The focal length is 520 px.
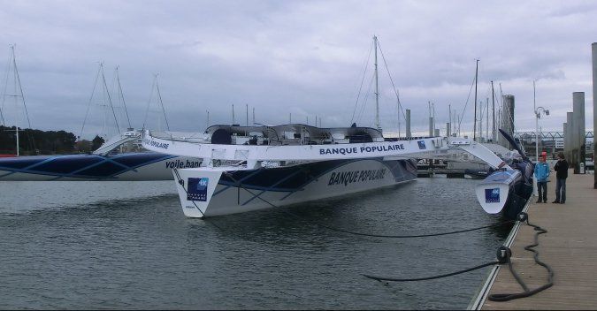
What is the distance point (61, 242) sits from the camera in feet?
42.3

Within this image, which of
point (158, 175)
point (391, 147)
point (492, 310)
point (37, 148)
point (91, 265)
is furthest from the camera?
point (37, 148)

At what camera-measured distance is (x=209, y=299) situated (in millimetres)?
7754

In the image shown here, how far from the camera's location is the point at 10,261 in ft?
35.1

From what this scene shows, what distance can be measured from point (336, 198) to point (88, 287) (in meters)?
17.2

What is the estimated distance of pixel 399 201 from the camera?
23734 mm

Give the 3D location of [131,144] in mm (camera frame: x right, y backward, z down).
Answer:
(-10005, -31141, -662)

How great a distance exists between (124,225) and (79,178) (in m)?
8.49

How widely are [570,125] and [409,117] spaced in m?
25.3

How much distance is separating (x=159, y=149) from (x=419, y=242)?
1120 centimetres

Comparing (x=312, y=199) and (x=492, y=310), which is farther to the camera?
(x=312, y=199)

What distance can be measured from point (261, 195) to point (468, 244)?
29.5ft

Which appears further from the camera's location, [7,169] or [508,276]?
[7,169]

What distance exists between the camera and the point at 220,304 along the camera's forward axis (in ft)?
24.6

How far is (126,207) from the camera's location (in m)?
20.9

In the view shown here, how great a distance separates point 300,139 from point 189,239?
356 inches

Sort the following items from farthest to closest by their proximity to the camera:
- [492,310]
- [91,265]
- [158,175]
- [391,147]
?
1. [158,175]
2. [391,147]
3. [91,265]
4. [492,310]

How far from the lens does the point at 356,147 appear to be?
17266 mm

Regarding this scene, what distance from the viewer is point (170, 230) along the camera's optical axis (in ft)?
48.1

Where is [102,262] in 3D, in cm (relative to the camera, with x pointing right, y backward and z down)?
(-395, -1048, 216)

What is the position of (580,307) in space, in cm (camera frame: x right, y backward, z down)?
(310, -571, 167)

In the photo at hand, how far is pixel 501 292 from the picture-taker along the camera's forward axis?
20.7 feet

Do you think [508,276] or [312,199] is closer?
[508,276]
